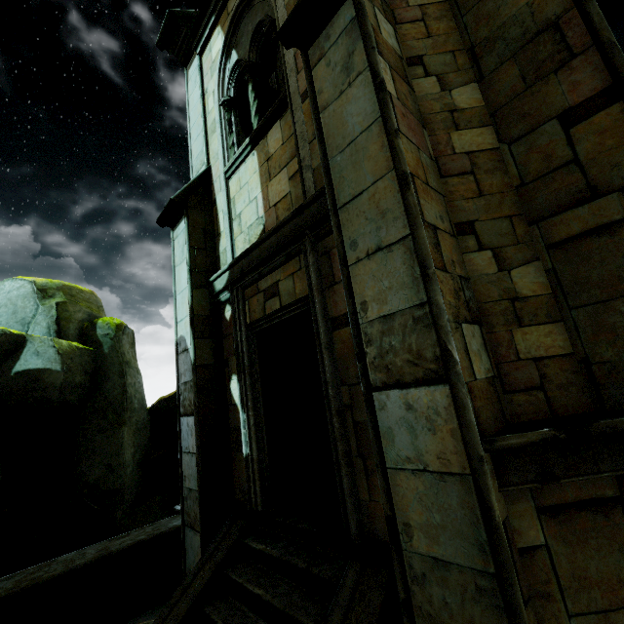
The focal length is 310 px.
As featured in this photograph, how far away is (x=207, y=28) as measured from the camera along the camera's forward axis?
22.2 ft

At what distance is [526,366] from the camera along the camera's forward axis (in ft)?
8.33

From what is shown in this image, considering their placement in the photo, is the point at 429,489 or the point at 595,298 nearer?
the point at 429,489

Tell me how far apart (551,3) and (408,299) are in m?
3.10

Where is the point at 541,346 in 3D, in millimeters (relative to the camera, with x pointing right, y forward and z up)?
(1892, 2570, -285)

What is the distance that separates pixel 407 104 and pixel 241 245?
3215mm

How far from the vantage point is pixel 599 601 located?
1.83m

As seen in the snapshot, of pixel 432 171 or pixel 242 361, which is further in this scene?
pixel 242 361

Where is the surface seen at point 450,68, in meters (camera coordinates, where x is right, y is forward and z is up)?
(1.48, 3.32, 2.59)

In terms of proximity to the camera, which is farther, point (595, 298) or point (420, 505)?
point (595, 298)

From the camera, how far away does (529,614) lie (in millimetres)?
1793

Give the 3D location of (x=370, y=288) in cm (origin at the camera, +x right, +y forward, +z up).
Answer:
(48, 258, 20)

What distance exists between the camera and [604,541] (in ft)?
6.25

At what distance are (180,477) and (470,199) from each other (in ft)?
18.6

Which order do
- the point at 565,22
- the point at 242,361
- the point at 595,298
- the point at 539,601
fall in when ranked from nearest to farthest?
1. the point at 539,601
2. the point at 595,298
3. the point at 565,22
4. the point at 242,361

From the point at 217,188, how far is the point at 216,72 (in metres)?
2.53

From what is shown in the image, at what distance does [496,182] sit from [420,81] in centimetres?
140

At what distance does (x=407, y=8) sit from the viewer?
3.57 meters

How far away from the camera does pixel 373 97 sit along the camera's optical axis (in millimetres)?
2678

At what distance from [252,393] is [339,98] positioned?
12.5ft

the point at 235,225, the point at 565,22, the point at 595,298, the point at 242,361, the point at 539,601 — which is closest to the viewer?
the point at 539,601

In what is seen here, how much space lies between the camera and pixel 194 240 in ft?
18.7

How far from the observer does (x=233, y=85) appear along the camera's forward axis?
6164 millimetres
